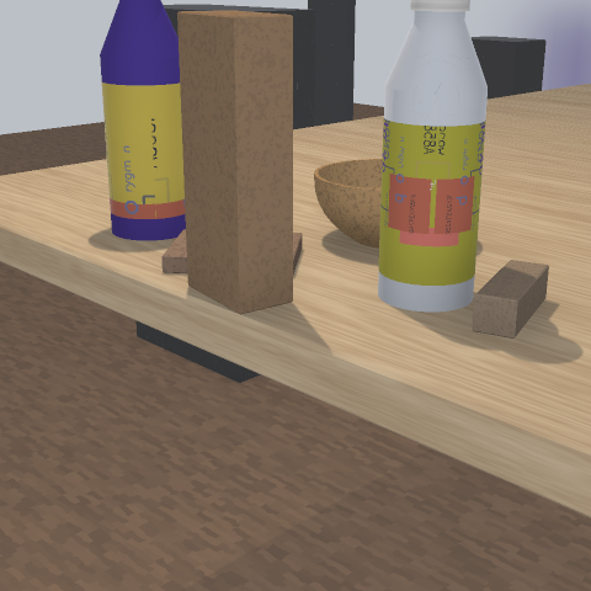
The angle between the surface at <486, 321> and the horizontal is 90°.
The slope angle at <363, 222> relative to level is 61°.
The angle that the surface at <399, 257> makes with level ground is 90°.
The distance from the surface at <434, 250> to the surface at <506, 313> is 5 cm.
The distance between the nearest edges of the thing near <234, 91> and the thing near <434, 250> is 5 cm.
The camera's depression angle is 20°.
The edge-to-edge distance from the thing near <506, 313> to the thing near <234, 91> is 10 cm.
